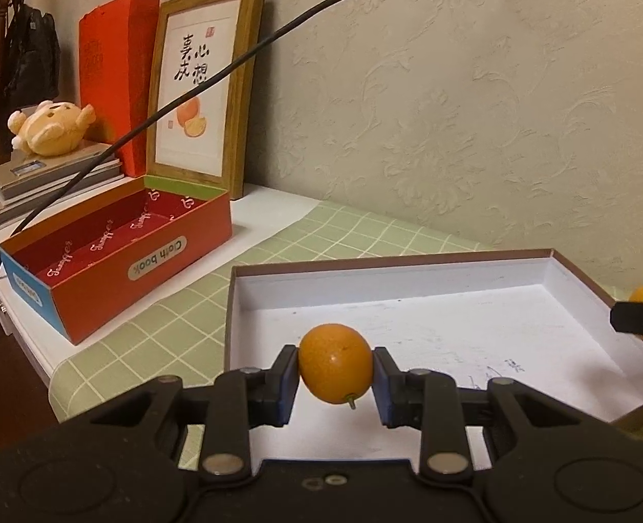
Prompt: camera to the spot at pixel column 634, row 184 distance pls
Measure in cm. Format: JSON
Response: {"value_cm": 33.9}

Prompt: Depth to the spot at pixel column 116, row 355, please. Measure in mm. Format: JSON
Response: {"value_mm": 277}

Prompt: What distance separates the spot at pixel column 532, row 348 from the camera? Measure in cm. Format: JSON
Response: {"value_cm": 29.2}

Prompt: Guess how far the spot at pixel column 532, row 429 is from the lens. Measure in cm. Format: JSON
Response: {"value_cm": 6.5}

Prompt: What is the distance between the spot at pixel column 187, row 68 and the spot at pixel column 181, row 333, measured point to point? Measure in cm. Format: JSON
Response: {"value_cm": 47.6}

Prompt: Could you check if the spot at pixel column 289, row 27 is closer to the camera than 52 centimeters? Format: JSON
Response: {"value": true}

